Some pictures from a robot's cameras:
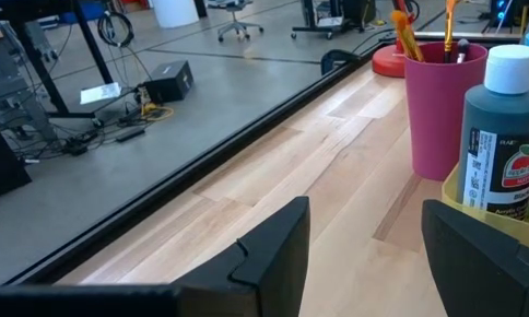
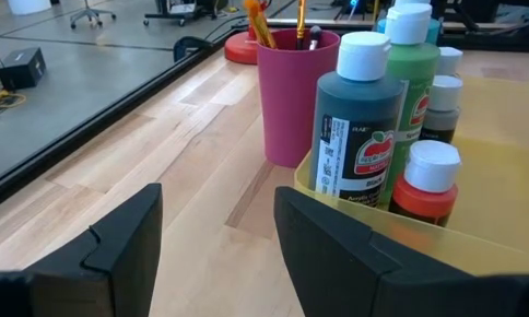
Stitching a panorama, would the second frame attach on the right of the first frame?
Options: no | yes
yes

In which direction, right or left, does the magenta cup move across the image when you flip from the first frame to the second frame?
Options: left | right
left

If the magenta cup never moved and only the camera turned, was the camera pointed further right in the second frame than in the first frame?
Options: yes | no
yes

